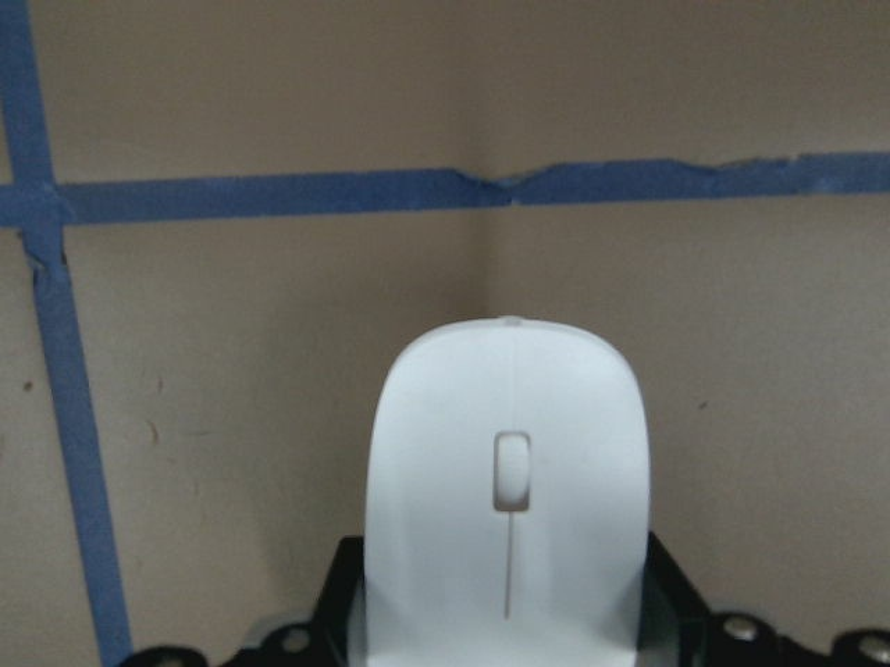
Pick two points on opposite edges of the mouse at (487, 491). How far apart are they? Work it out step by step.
True size ≈ 5.7 cm
Endpoints: (367, 491), (648, 491)
Size in the image = 648 - 367 = 281 px
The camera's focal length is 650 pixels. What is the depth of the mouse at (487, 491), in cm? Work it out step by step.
Distance = focal length * true size / size in the image = 650 * 5.7 / 281 = 13.2 cm
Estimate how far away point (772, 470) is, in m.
0.180
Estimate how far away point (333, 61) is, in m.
0.153
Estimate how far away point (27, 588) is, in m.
0.182
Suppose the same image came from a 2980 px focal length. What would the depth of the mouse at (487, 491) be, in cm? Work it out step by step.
Distance = focal length * true size / size in the image = 2980 * 5.7 / 281 = 60.4 cm
